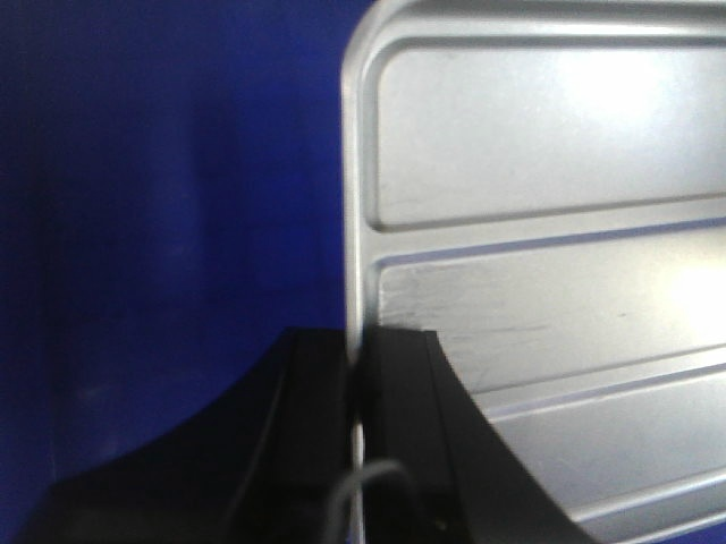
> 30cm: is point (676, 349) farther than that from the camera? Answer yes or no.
No
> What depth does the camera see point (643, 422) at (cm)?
16.6cm, roughly.
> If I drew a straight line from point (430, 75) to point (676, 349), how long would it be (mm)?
I'd say 112mm.
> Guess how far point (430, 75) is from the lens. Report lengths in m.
Estimated at 0.135m.
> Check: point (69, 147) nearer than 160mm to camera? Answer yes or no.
No
